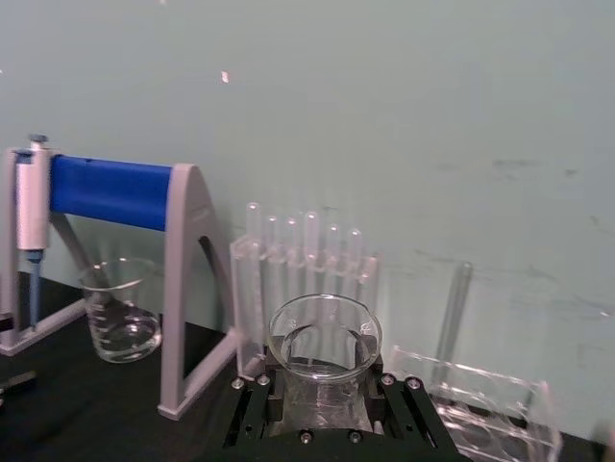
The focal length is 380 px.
Taking depth into account, what's the distance between the spot at [191, 142] and the spot at [103, 271], in m?
Answer: approx. 0.23 m
Estimate depth: the spot at [546, 248]. Measure in m.
Answer: approx. 0.35 m
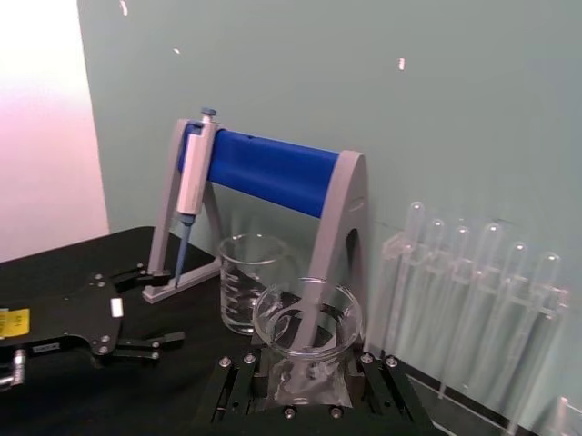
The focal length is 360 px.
Taking depth into account, what's the distance between the spot at [202, 238] and the spot at [480, 254], in m?
Answer: approx. 0.53 m
Estimate depth: the spot at [325, 141]. Measure in m.
Answer: approx. 0.47 m
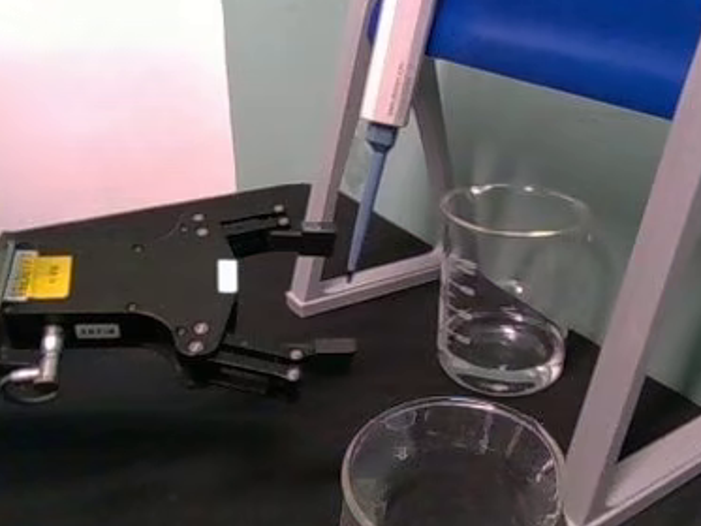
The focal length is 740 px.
Taking depth into account, what's the distance between the spot at [179, 275] and the spot at [109, 378], in m?
Answer: approx. 0.19 m
Estimate depth: the spot at [109, 378]. Measure in m.
Answer: approx. 0.50 m
